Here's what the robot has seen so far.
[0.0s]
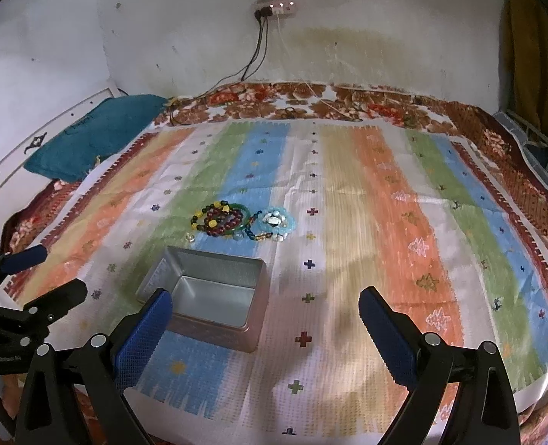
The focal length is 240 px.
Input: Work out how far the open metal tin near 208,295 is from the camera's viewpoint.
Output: About 12 in
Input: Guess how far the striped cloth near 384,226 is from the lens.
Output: About 15 in
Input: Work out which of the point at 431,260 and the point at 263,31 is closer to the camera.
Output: The point at 431,260
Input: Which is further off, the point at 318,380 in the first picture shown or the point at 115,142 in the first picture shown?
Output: The point at 115,142 in the first picture shown
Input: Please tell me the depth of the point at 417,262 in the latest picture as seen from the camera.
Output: About 13 in
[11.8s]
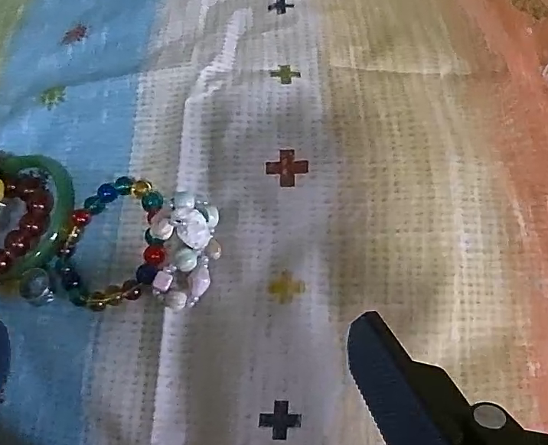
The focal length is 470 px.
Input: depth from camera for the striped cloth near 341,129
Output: About 9 in
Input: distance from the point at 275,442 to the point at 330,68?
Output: About 7 in
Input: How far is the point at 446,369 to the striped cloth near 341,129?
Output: About 5 in
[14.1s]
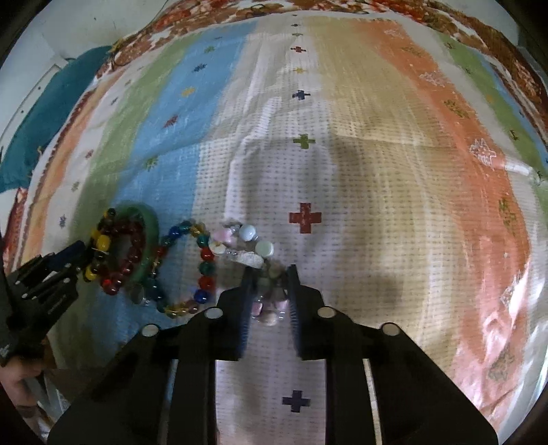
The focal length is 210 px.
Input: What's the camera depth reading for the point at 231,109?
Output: About 7 in
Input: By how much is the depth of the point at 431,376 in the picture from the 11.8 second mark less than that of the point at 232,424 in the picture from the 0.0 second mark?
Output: 3 in
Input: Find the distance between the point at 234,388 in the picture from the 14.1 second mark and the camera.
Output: About 4 in
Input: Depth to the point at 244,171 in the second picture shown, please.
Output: About 9 in
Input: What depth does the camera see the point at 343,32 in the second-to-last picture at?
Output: About 10 in
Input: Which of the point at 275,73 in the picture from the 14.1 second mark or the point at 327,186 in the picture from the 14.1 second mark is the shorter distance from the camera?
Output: The point at 327,186 in the picture from the 14.1 second mark
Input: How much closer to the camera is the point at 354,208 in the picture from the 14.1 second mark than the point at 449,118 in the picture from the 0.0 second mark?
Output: 23 in
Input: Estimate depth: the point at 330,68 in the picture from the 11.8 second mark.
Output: About 10 in
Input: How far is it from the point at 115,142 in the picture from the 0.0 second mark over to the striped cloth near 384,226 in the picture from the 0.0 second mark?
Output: About 37 in
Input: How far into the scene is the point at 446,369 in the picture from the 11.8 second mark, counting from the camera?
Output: About 7 in
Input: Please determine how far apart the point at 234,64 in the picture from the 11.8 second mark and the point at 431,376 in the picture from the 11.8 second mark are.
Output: About 8 in
